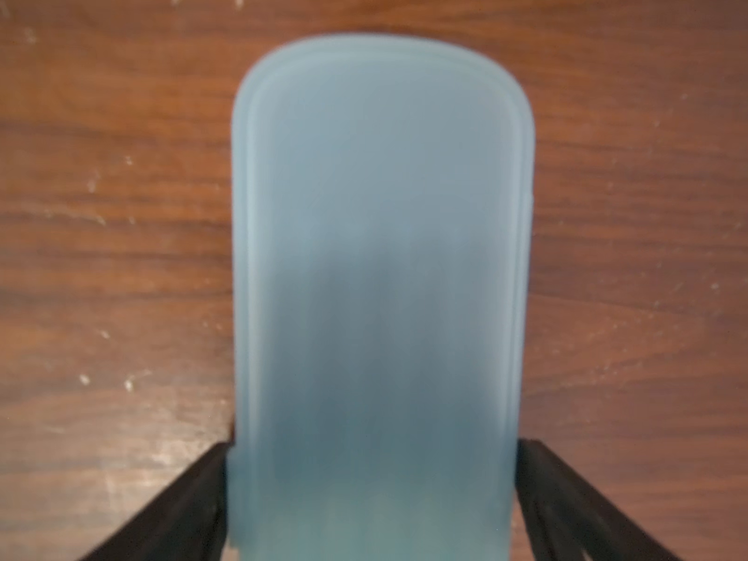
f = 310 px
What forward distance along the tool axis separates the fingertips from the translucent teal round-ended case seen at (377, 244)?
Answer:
0.015m.
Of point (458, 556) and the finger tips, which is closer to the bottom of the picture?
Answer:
Point (458, 556).
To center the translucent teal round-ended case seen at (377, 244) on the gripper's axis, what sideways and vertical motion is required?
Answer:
Right by 0.003m / up by 0.059m.
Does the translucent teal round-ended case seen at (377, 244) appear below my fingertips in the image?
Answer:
No.
